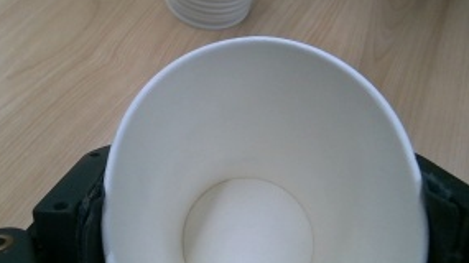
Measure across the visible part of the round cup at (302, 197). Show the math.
Physical size ≈ 6.9 cm
Edges: (106, 197), (420, 197)
Apparent size = 420 - 106 = 314 px
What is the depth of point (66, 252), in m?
0.068
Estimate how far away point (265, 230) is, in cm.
13.1
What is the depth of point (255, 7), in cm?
30.4
